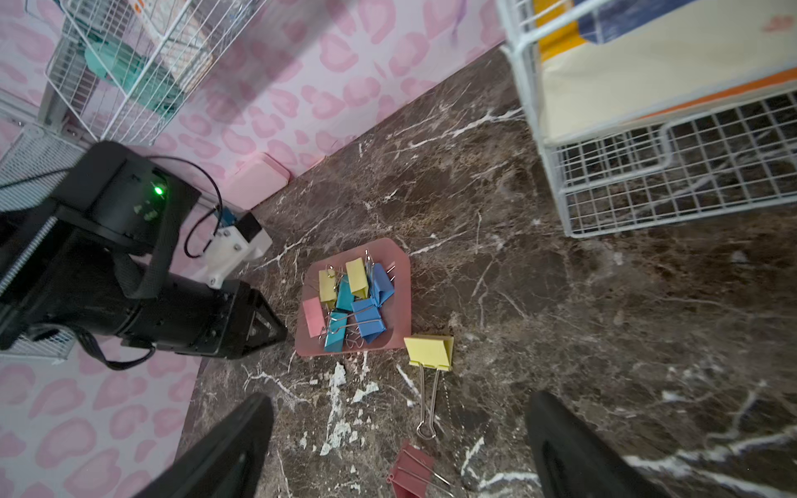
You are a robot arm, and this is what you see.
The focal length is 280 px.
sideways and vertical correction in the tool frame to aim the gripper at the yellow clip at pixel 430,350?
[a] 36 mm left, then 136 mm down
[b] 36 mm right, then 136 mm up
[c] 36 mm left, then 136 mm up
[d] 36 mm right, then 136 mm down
d
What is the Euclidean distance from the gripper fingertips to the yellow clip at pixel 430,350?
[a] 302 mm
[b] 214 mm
b
